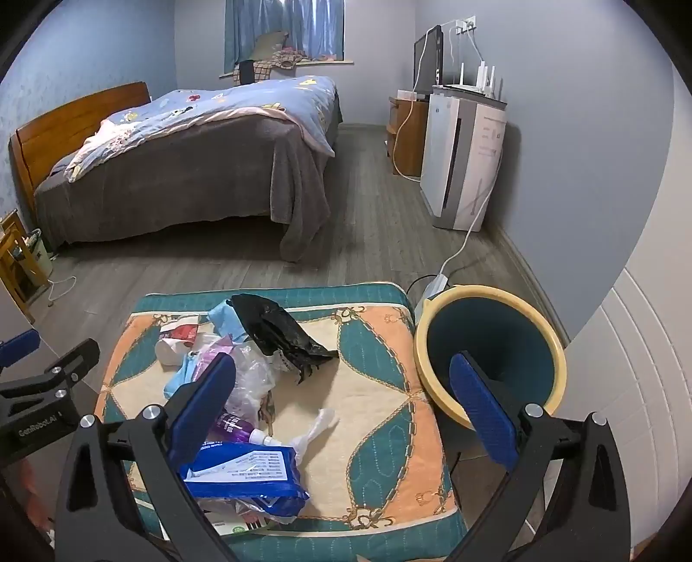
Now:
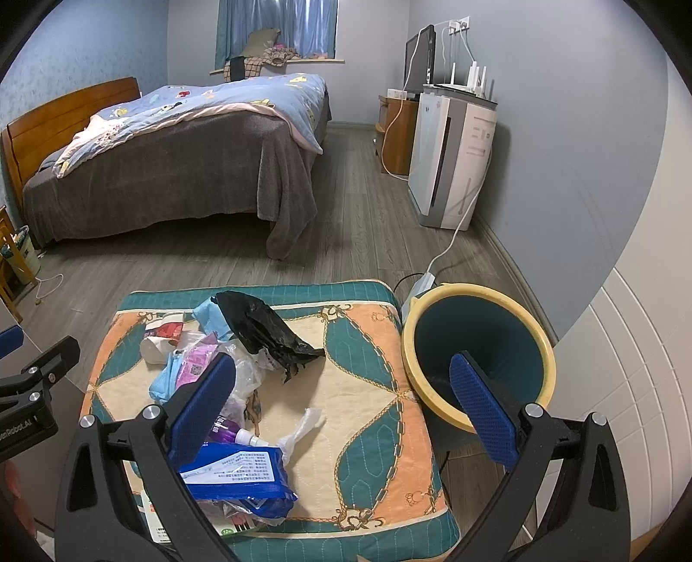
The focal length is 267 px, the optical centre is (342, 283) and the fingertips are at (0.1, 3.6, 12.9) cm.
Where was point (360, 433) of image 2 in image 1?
[372, 433]
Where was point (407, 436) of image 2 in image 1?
[418, 437]
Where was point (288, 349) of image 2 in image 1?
[302, 350]
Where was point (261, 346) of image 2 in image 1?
[276, 347]
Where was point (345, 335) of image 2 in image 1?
[359, 337]
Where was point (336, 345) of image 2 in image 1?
[350, 346]
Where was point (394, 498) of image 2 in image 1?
[404, 497]
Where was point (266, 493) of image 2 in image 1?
[278, 492]
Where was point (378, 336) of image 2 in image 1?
[391, 338]
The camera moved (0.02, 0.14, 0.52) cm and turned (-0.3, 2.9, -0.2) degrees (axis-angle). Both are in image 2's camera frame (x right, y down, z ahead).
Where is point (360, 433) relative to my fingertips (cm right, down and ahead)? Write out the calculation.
Match in image 1: (372, 433)
Lens distortion: too large to triangulate
Estimated depth ≈ 27.2 cm
Right of the camera ≈ 2.0 cm
Down from the camera ≈ 17.3 cm
From the fingertips = (right, down, depth) − fingertips = (2.0, 17.3, 27.2) − (0.1, 3.6, 12.9) = (1.9, 13.7, 14.3) cm
Between the fingers? no
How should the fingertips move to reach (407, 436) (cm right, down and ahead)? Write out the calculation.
Match in image 1: (418, 437)
Lens distortion: too large to triangulate
Estimated depth ≈ 26.7 cm
Right of the camera ≈ 7.5 cm
Down from the camera ≈ 17.9 cm
From the fingertips = (right, down, depth) − fingertips = (7.5, 17.9, 26.7) − (0.1, 3.6, 12.9) = (7.4, 14.3, 13.8) cm
Between the fingers? no
